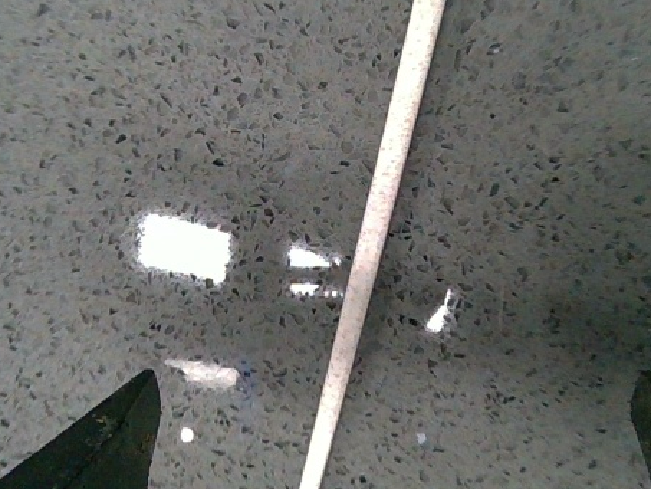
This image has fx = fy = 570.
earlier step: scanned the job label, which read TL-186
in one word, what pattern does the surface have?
speckled
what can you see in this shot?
a long pale strip, some bright reflections and a couple of dark tips at the edges.
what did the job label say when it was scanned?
TL-186
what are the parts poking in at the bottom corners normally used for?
grabbing and holding things
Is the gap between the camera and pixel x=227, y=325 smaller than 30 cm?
Yes.
